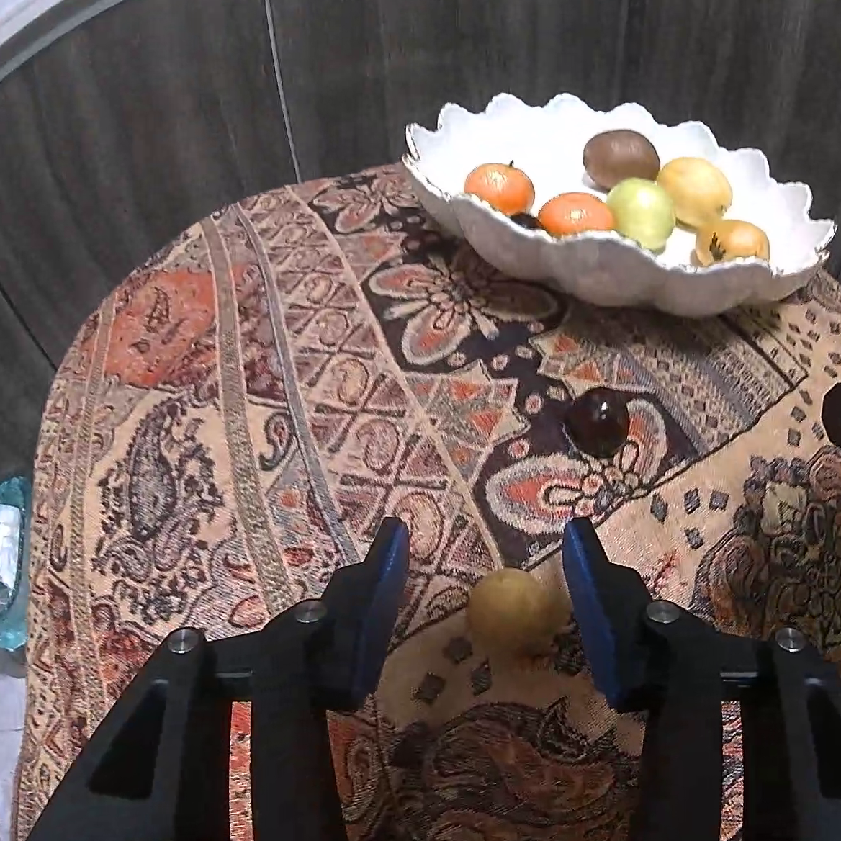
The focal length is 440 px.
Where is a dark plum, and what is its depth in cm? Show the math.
Pixel: (597, 420)
Edge pixels: (596, 387), (596, 459)
Size in pixels = 459 - 387 = 72 px
Actual size ~ 2.9 cm
Distance from the camera = focal length * actual size / size in pixels = 440 * 2.9 / 72 = 17.7 cm
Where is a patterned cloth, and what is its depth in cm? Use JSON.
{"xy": [261, 388], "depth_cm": 19.7}
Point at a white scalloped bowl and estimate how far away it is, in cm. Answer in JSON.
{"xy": [640, 286], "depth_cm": 17.9}
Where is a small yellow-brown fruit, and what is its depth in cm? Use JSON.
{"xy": [516, 610], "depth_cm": 12.2}
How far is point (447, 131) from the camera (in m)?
0.272
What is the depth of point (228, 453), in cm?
17.3
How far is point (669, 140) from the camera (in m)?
0.310
